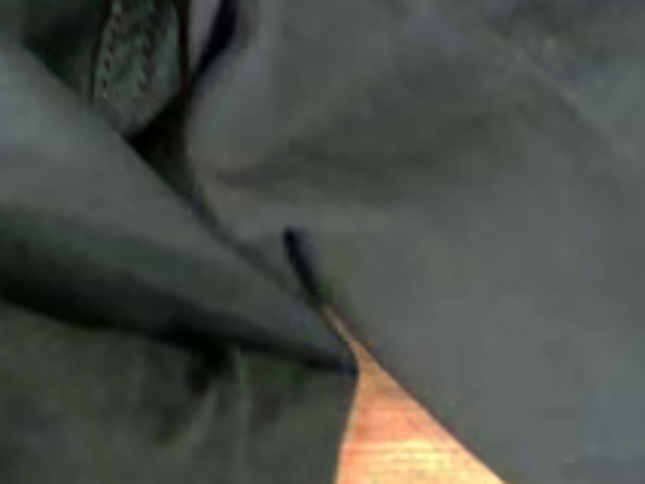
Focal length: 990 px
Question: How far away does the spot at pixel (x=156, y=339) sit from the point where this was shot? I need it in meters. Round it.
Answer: About 0.21 meters.

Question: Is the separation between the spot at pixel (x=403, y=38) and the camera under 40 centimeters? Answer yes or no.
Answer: Yes.

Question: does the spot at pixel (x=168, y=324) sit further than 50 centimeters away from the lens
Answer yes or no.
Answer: No.

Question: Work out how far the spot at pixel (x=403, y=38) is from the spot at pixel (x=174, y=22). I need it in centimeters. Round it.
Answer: About 4 centimeters.

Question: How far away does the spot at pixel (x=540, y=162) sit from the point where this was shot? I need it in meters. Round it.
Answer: About 0.20 meters.

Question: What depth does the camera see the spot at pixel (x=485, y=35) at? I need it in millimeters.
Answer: About 190 millimeters.

